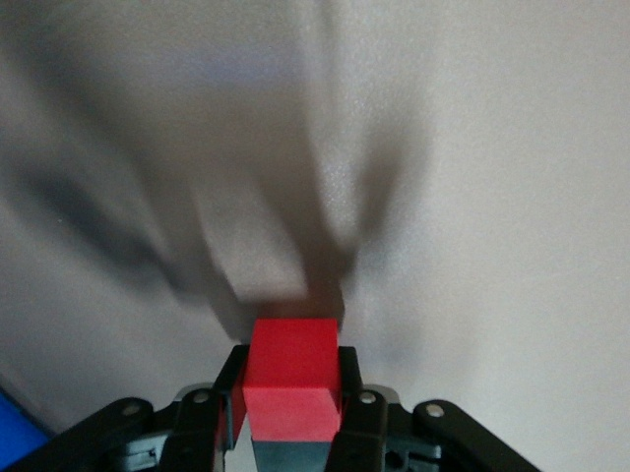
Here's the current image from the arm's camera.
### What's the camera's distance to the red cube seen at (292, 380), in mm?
approx. 129 millimeters

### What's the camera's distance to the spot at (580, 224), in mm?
approx. 142 millimeters

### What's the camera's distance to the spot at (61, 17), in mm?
approx. 96 millimeters

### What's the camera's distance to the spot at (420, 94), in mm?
approx. 112 millimeters

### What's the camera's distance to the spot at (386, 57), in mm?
approx. 106 millimeters

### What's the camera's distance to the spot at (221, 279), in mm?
approx. 146 millimeters

